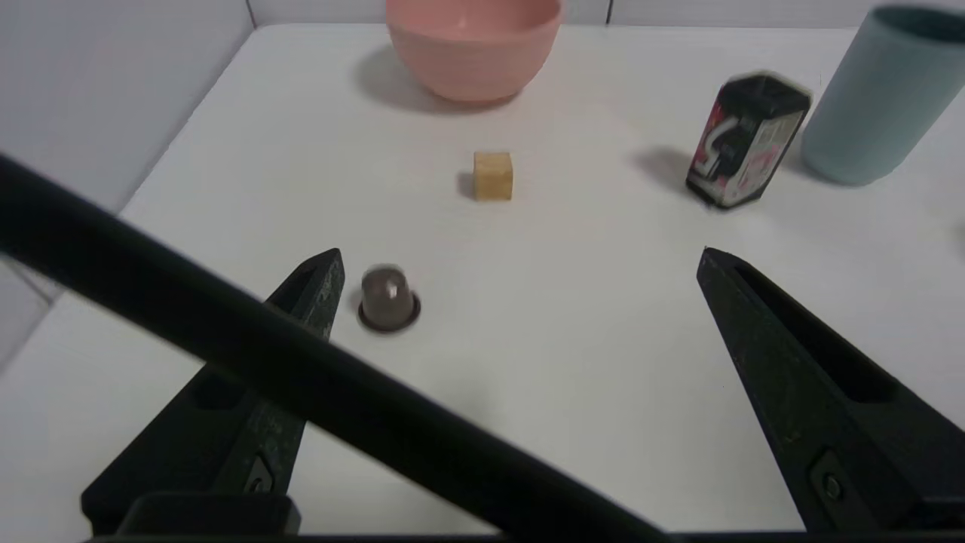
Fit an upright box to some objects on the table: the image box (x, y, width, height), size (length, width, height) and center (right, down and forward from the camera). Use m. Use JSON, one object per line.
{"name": "gray knob", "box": [359, 265, 62, 68], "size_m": [0.026, 0.025, 0.028], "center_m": [-0.052, 0.016, 0.264]}

